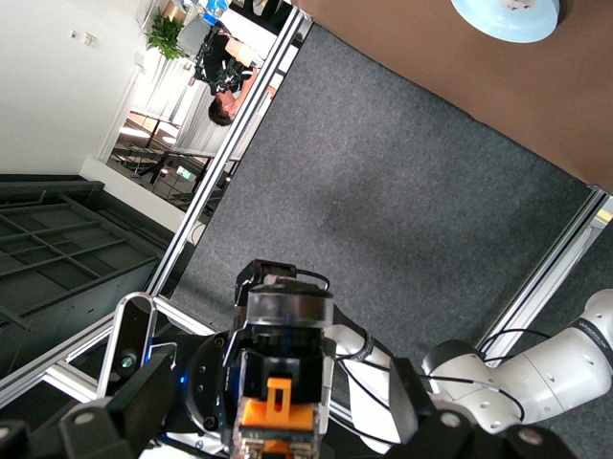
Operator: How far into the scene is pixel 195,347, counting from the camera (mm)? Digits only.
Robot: 278
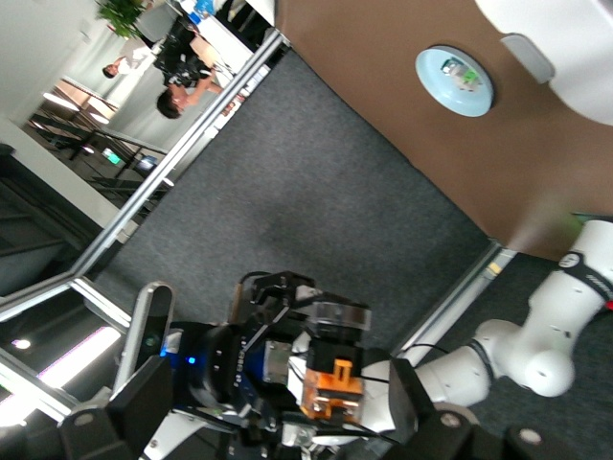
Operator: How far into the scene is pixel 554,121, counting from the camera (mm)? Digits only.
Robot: 665
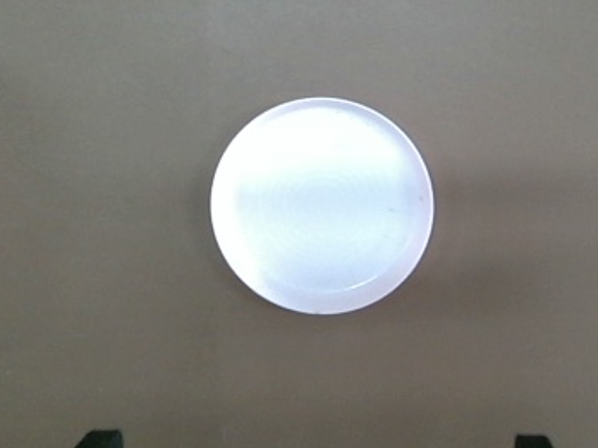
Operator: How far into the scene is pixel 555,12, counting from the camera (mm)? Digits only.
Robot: 519
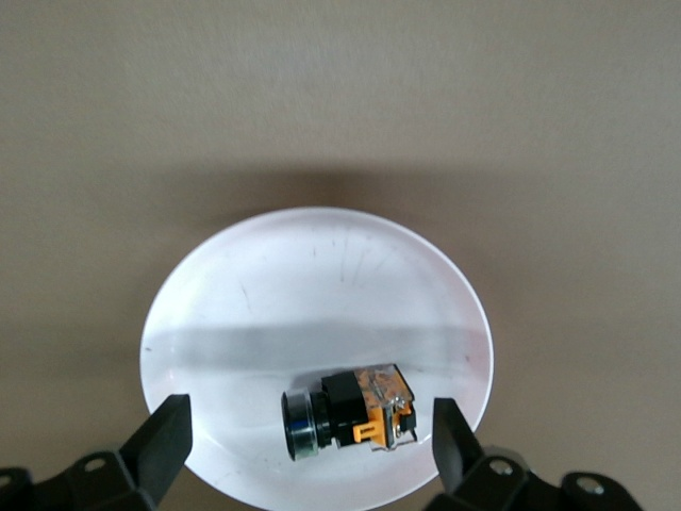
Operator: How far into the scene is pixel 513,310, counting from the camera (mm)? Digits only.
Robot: 230
